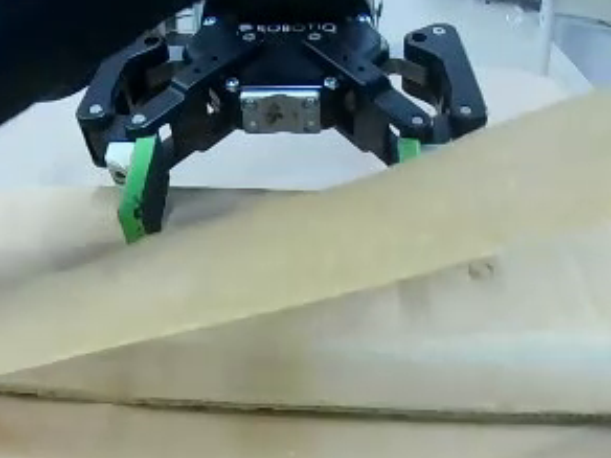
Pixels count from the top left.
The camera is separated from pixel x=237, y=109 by 29.7 cm.
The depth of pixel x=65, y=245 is 27.2 cm.
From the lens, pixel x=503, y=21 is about 389.3 cm away.
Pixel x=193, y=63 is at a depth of 29.3 cm.
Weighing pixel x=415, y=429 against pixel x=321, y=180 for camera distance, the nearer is pixel x=415, y=429.
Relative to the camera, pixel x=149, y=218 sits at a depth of 26.4 cm.
